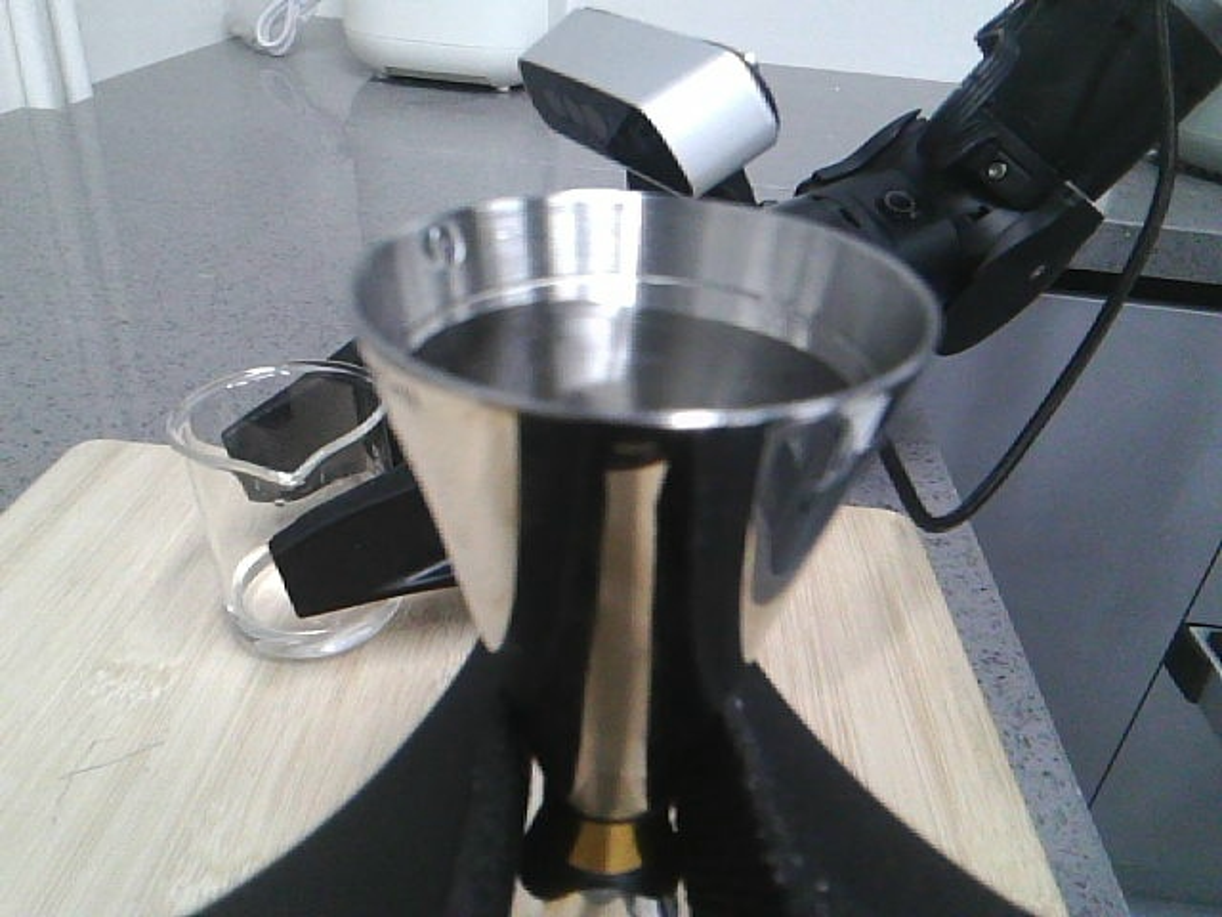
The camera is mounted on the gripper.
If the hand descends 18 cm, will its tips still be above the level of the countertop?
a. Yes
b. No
b.

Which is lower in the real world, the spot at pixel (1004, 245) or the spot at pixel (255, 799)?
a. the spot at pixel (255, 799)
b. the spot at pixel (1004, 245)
a.

